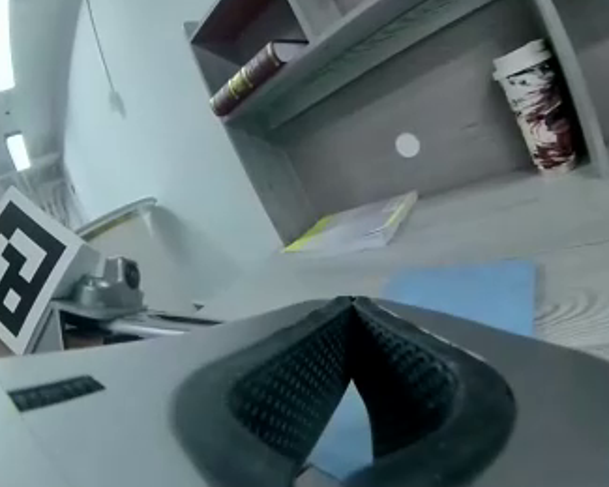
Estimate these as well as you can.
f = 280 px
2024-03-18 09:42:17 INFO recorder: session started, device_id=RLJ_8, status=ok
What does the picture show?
A gripper's dark, textured fingers point toward a pale wooden desk with a flat blue item, a book or booklet, a patterned cup and a shelf holding a dark red book.
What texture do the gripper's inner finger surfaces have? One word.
Bumpy
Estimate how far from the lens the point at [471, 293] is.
242 mm from the camera.
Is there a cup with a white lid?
Yes, on the right.
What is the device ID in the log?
The device ID is RLJ_8.
